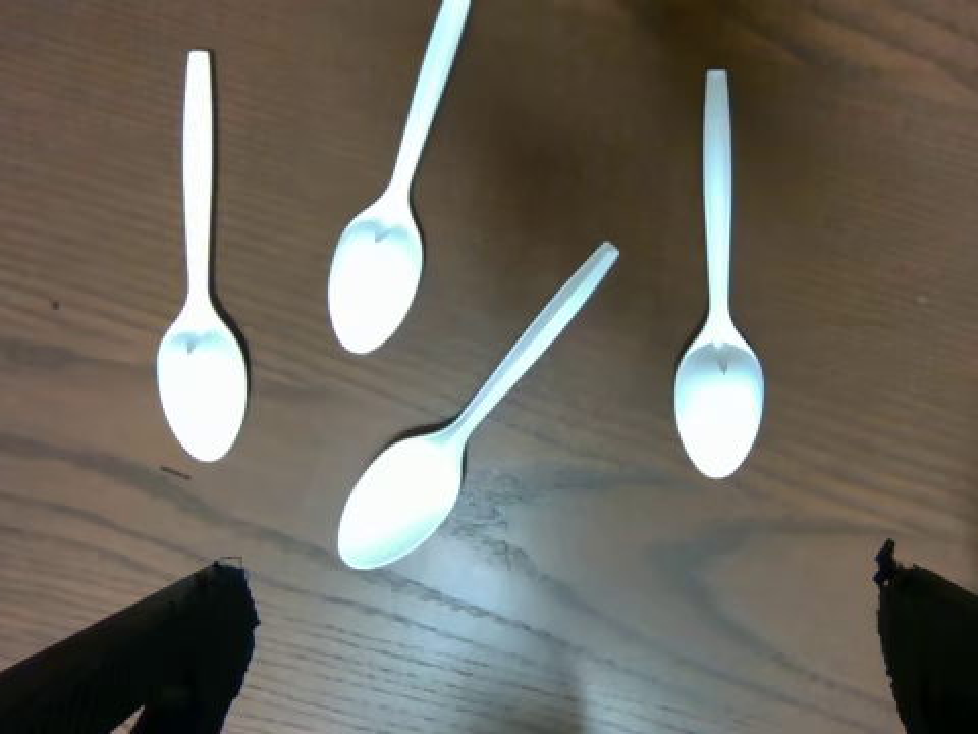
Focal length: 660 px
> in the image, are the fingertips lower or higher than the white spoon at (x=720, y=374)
lower
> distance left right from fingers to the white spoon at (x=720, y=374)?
right 0.069 meters
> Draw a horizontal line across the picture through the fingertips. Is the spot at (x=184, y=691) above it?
no
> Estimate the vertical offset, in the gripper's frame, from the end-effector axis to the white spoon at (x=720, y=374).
down 0.053 meters
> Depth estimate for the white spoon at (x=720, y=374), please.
0.279 meters
